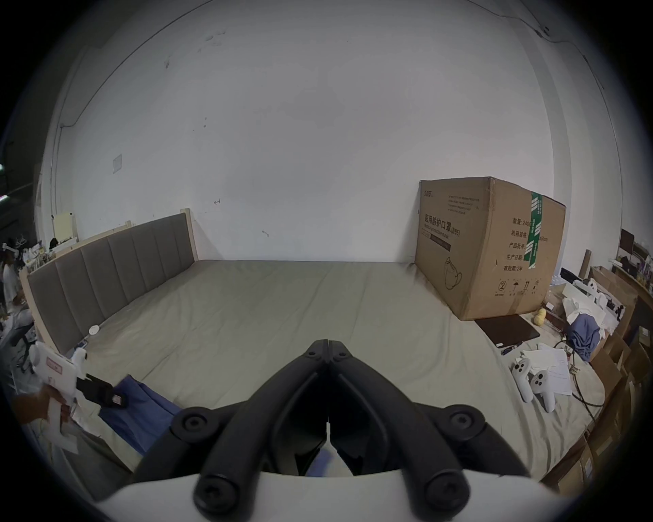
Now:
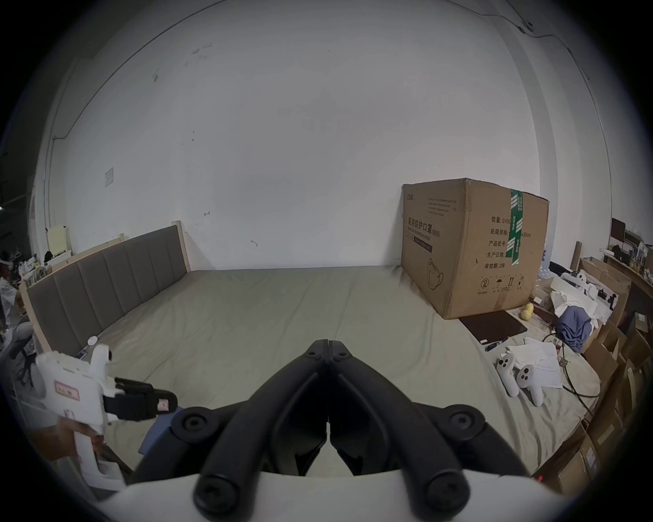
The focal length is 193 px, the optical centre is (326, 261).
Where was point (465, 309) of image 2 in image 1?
[481, 311]
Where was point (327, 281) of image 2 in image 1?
[340, 275]
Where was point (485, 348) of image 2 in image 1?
[501, 351]
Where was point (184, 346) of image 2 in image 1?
[190, 338]
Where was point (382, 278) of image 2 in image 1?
[396, 275]
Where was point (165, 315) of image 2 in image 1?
[170, 305]
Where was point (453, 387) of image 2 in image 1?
[471, 391]
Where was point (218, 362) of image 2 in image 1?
[226, 358]
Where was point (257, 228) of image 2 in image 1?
[269, 218]
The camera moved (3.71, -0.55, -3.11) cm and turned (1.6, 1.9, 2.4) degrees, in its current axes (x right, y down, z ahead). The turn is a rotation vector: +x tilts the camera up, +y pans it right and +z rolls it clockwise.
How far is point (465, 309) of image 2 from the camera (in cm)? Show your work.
Same point in image 1: (481, 311)
Lens distortion: too large to triangulate
Depth ≈ 58.8 cm
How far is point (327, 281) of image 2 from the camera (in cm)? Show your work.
Same point in image 1: (340, 275)
Lens distortion: small
Without the rotation = (340, 275) rotated by (-1.6, -1.9, -2.4) degrees = (334, 280)
Shift in x = 334 − 327 = 7 px, too small to triangulate
Depth ≈ 97.7 cm
